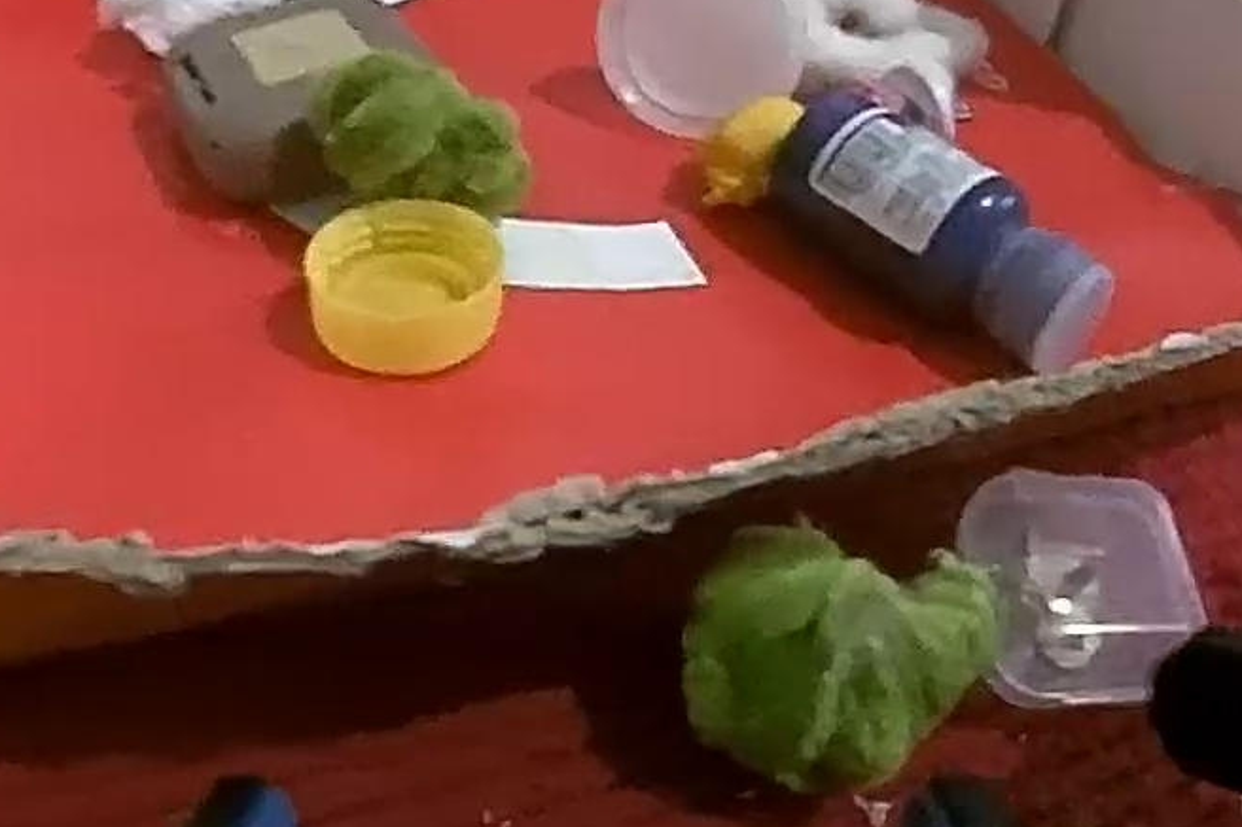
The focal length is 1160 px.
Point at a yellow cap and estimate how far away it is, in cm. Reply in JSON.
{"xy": [739, 156], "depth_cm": 19.8}
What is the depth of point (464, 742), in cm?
14.4
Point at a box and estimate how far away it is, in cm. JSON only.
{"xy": [2, 394], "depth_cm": 16.5}
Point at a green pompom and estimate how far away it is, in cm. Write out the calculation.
Position in the image: (822, 668)
Opposite edges: (812, 789), (857, 558)
Apparent span = √((857 − 812)² + (789 − 558)²) = 235 px
Real span ≈ 2.8 cm
Depth = focal length × real span / apparent span = 1160 × 2.8 / 235 = 13.8 cm
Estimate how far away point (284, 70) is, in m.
0.194
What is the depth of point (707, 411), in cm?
17.4
